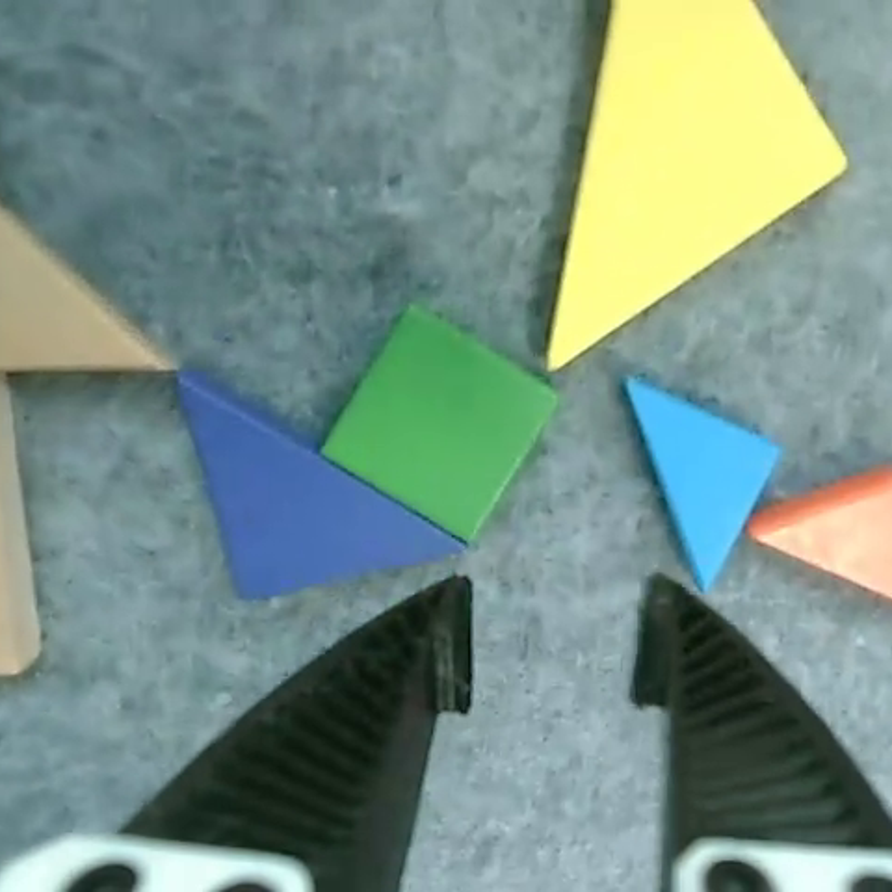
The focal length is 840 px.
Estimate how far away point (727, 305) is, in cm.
17.3
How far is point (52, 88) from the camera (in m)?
0.160
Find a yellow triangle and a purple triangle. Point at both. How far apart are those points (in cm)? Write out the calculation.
Yellow triangle: at (712, 140), depth ≈ 15.8 cm
Purple triangle: at (303, 524), depth ≈ 16.9 cm
Difference in the image plane ≈ 10.8 cm
Depth difference = 16.9 - 15.8 = 1.1 cm
Distance = √(difference in the image plane² + depth difference²) = √(10.8² + 1.1²) = 10.9 cm
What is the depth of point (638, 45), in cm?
15.5
